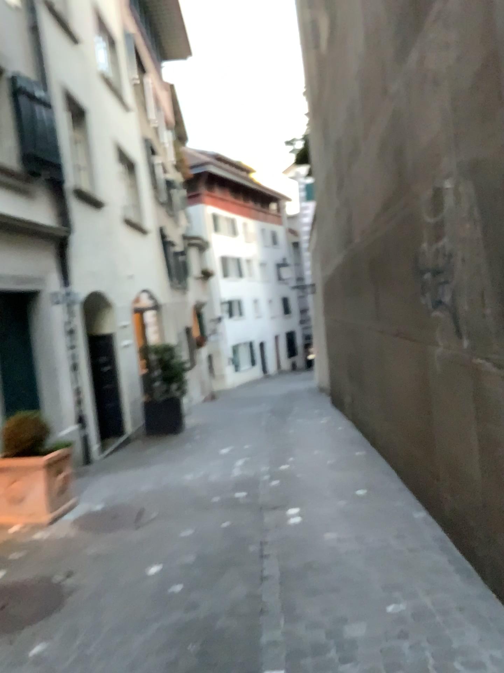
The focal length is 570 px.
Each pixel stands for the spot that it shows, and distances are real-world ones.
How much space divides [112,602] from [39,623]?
1.25 ft

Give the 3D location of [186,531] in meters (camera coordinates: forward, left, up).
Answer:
(4.12, 0.47, -1.47)

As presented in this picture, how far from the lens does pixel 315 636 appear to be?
8.39 ft

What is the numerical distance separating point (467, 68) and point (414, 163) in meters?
0.95

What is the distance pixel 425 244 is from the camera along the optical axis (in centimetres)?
322

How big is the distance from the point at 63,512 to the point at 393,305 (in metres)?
3.28

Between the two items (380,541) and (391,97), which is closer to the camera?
(380,541)

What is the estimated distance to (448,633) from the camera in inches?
94.8

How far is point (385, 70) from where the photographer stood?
12.8 feet

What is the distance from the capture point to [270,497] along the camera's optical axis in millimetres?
4730

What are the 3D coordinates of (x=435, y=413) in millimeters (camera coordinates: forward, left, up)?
(3314, -1085, -490)

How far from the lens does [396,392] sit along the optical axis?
4398 millimetres

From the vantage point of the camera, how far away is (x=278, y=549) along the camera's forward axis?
360 cm

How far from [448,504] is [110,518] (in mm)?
2716

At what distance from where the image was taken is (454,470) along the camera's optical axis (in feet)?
10.0

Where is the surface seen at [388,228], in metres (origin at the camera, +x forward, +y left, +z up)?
(4.19, -1.02, 0.74)

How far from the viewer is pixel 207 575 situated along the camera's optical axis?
333 cm

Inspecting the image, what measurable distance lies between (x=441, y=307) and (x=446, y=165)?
2.41 feet

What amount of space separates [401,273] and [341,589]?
2.07 m
